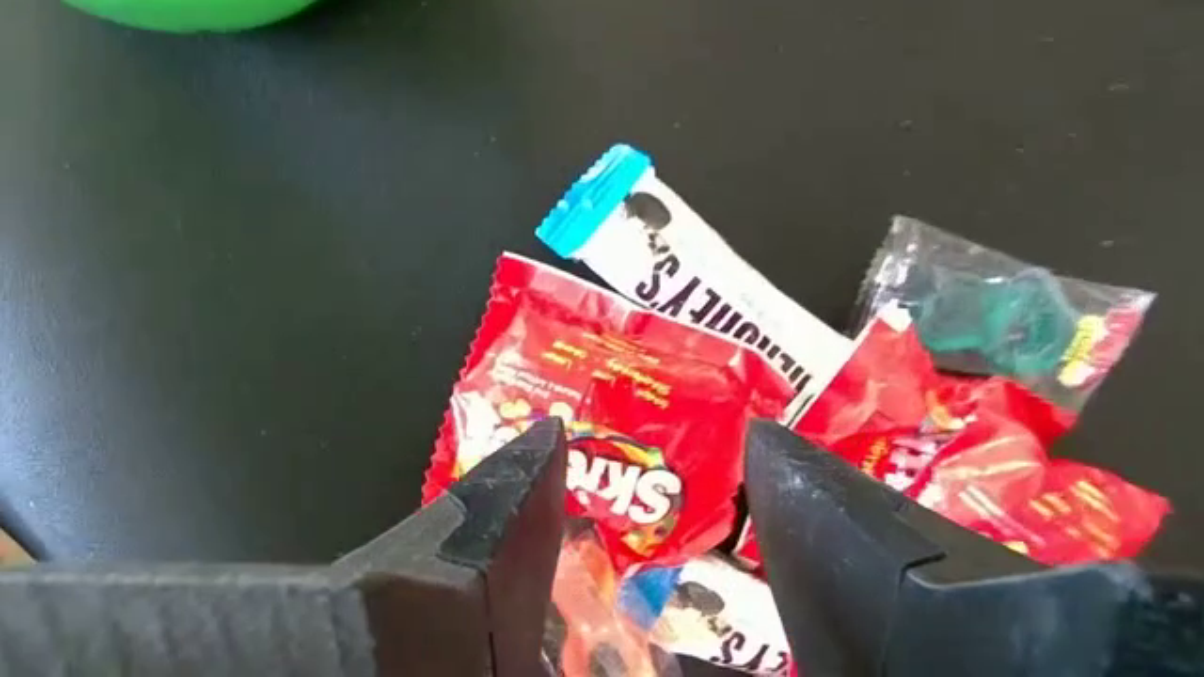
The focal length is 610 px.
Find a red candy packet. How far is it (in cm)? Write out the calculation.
Pixel: (653, 388)
Opposite edges: (579, 514), (650, 312)
Apparent size = √((650 − 579)² + (514 − 312)²) = 214 px
Real size ≈ 5.4 cm
Distance = focal length × real size ÷ apparent size = 610 × 5.4 ÷ 214 = 15.4 cm
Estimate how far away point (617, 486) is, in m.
0.15
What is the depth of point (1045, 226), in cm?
17.2
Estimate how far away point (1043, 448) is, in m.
0.16
